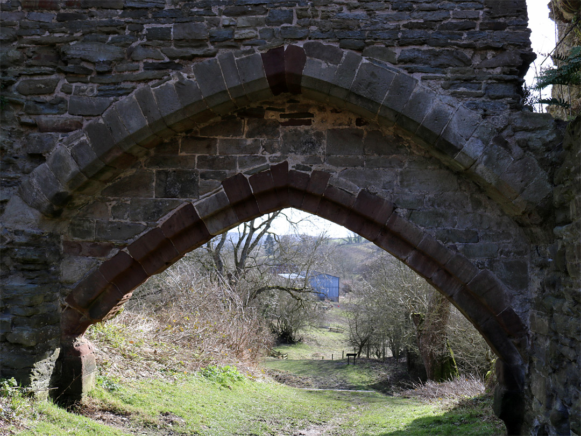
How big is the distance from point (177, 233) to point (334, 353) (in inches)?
538

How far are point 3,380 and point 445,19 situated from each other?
4807 mm

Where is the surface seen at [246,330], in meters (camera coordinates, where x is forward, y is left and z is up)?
(8.45, 0.84, -2.14)

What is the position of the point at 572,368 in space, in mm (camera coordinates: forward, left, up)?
(3031, -1924, -1029)

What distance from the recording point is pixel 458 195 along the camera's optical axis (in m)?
3.85

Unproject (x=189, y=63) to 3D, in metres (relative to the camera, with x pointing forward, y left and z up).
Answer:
(3.84, 0.87, 1.34)

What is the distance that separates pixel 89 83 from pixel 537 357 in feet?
14.4

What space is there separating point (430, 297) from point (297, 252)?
16.7 feet

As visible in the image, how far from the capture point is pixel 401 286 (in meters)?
11.7

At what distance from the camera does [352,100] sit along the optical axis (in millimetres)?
3686

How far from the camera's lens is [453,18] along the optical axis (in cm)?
368

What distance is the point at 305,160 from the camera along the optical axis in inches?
158

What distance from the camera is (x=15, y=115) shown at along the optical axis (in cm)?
400

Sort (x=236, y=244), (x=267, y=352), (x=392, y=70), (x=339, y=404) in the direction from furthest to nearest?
(x=236, y=244) → (x=267, y=352) → (x=339, y=404) → (x=392, y=70)

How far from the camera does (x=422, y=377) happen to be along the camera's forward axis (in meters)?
10.9

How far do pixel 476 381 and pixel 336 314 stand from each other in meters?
15.9

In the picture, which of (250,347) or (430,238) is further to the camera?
(250,347)

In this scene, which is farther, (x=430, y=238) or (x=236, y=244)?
(x=236, y=244)

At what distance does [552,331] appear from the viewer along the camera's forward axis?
3289mm

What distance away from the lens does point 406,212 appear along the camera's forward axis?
3.87 meters

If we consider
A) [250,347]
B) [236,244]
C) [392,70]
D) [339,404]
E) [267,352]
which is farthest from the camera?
[236,244]

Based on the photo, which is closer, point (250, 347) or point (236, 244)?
point (250, 347)

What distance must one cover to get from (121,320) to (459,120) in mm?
5519
